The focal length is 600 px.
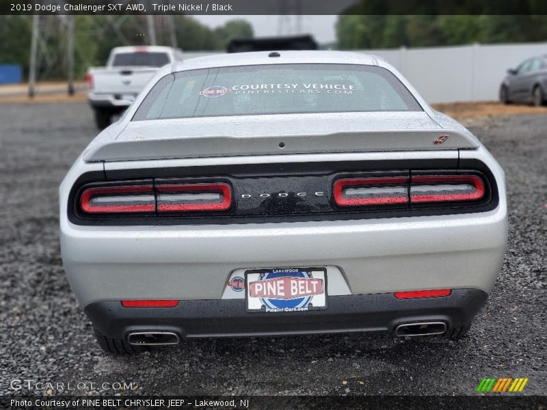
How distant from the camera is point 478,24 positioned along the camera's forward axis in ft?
206

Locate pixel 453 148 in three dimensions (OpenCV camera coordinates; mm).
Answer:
(748, -234, 2496)

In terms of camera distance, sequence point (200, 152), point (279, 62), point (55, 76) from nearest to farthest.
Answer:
point (200, 152), point (279, 62), point (55, 76)

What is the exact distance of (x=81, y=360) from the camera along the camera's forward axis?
127 inches

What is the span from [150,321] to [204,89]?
148 cm

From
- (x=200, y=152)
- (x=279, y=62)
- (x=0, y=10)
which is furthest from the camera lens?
(x=0, y=10)

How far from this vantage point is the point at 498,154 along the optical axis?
8.19 m

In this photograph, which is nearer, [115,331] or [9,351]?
[115,331]

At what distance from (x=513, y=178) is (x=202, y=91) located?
4.51 m

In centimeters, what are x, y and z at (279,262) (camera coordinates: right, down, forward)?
(2, 23, 245)

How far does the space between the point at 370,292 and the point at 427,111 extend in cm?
118

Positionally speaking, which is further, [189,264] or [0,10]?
[0,10]

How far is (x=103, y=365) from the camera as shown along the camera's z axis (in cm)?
316

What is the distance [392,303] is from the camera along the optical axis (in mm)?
2541

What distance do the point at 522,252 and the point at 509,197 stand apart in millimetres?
1698

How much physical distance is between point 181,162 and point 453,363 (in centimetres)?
170

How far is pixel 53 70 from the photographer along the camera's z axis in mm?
54969

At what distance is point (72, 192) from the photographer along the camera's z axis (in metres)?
2.57

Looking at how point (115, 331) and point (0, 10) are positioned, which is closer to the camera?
point (115, 331)

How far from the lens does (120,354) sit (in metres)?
3.19

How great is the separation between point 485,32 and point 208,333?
6291 centimetres

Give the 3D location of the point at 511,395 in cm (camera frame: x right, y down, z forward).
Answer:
(106, 85, 270)

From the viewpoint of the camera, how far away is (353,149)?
2.47 metres
